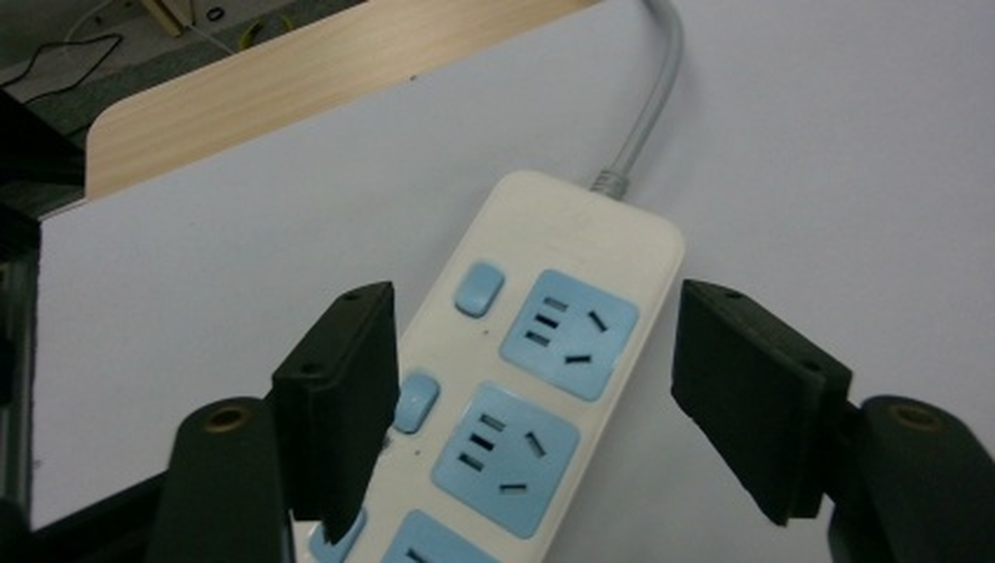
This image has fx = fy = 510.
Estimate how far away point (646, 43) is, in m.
0.239
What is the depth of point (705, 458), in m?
0.165
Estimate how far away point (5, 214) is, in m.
1.090
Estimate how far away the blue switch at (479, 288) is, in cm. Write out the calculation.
Actual size ≈ 1.9 cm
Endpoints: (465, 314), (493, 265)
Size in pixels = √((493 − 465)² + (314 − 265)²) = 56 px
Depth = focal length × actual size / size in pixels = 510 × 1.9 / 56 = 17.3 cm
